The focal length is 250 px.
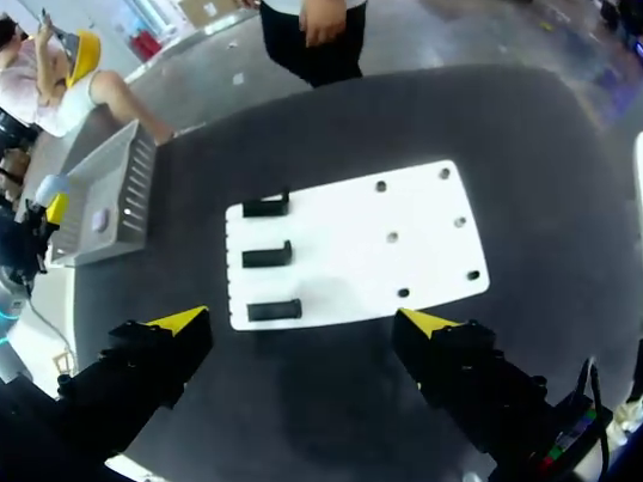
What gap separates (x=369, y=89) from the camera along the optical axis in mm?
327

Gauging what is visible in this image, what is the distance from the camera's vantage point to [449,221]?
0.834 ft

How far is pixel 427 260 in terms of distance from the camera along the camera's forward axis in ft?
0.822

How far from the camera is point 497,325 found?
21.9cm

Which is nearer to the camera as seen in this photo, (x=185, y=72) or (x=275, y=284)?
(x=275, y=284)

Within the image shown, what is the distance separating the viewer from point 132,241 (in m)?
0.316

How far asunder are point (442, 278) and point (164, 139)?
43.85 inches

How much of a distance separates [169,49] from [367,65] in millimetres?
2537

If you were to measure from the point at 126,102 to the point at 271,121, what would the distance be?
80.9 centimetres

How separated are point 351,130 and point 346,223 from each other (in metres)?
0.132

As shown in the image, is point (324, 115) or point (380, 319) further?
point (324, 115)

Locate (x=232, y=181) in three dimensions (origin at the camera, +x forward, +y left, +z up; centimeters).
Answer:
(33.4, 12.5, 8.3)

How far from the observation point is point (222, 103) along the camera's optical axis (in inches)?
57.28

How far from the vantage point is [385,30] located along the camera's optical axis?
130.9 cm

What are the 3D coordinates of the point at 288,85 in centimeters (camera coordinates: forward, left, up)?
(135.5, 19.9, 96.5)

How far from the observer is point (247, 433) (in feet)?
0.797

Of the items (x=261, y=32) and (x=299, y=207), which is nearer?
(x=299, y=207)

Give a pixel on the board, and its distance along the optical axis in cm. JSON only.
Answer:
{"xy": [351, 244], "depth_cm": 27.3}
